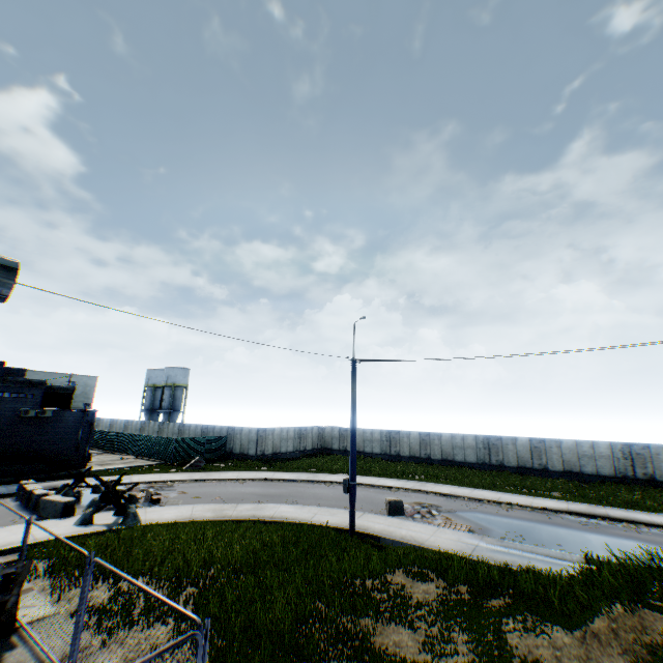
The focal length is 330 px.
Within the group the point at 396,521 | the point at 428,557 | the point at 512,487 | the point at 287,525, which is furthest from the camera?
the point at 512,487

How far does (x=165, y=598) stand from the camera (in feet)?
17.1

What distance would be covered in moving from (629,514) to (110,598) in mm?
25237

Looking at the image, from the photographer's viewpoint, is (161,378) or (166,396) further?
(161,378)

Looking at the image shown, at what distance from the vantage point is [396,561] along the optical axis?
10.8 meters

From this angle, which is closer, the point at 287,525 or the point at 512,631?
the point at 512,631

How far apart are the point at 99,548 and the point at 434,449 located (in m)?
32.4

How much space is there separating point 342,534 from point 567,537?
10.7 meters

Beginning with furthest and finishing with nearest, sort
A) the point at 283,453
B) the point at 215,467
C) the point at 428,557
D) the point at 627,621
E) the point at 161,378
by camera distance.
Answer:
the point at 161,378
the point at 283,453
the point at 215,467
the point at 428,557
the point at 627,621

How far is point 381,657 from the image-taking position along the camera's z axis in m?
7.05

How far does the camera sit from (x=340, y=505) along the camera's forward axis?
19.9 m

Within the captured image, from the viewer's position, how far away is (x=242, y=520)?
16.1 metres

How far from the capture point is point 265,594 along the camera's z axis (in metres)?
9.03

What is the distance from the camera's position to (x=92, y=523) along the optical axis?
14852 mm

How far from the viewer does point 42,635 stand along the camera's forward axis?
710 centimetres

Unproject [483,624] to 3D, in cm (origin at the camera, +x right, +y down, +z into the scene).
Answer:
(348, 672, 761)

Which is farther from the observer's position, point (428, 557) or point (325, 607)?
point (428, 557)

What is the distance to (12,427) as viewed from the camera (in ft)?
82.3

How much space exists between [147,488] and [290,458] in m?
17.7

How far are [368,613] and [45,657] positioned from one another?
702cm

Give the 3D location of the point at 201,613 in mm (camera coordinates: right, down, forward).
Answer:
(-3084, 6696, 7863)

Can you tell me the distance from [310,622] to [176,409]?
57.0 metres

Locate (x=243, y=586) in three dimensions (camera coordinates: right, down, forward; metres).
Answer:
(-2.51, 7.32, 9.50)
